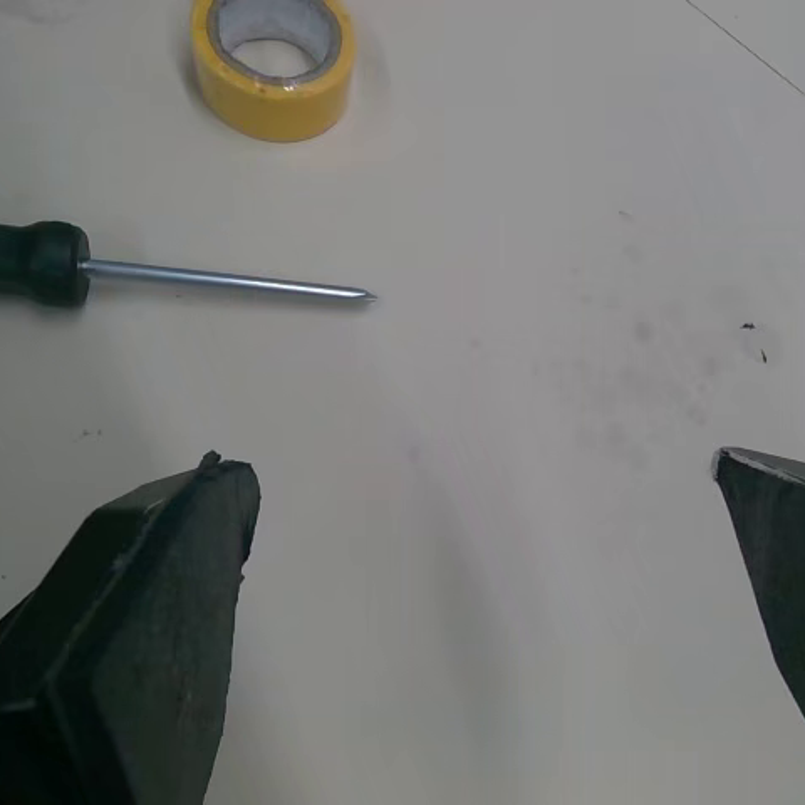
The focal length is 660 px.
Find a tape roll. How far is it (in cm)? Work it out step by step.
Location: (267, 108)
Edge pixels: (197, 70), (351, 70)
Span in the image = 351 - 197 = 154 px
Actual span ≈ 4.1 cm
Distance = focal length × actual span / span in the image = 660 × 4.1 / 154 = 17.6 cm
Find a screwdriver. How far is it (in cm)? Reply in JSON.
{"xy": [39, 260], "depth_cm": 14.9}
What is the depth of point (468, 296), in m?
0.185
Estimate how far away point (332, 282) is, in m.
0.175
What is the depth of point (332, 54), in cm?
18.4
